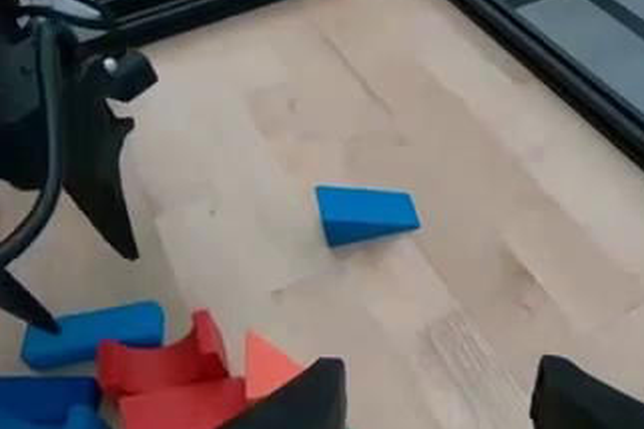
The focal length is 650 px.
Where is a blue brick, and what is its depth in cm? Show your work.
Pixel: (95, 329)
Edge pixels: (21, 348), (163, 323)
Span in pixels = √((163 − 21)² + (348 − 323)²) = 144 px
True span ≈ 7.9 cm
Depth = focal length × true span / span in pixels = 650 × 7.9 / 144 = 35.7 cm
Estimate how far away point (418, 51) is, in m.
0.53
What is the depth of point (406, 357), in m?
0.35
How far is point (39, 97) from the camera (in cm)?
24.8
